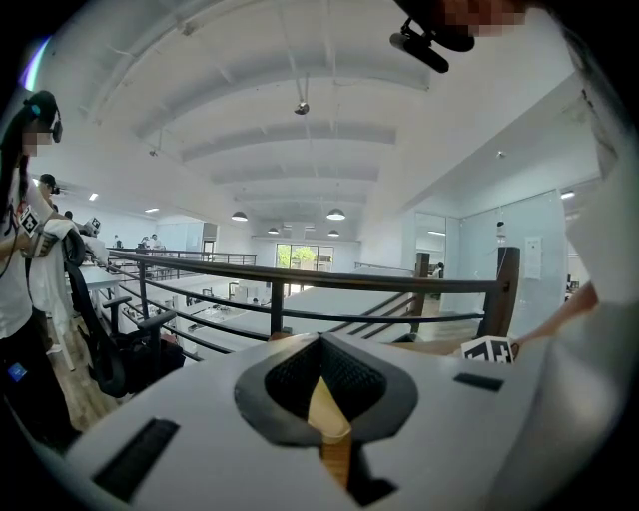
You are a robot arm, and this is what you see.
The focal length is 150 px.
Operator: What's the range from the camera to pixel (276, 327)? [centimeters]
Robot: 79.2
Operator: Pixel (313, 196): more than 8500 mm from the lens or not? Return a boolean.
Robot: false
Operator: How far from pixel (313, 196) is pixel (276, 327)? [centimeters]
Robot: 576.7
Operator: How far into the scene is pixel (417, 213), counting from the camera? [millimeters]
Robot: 3517
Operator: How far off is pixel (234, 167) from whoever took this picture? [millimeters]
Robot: 4093
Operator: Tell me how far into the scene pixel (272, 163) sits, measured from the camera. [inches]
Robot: 161.4
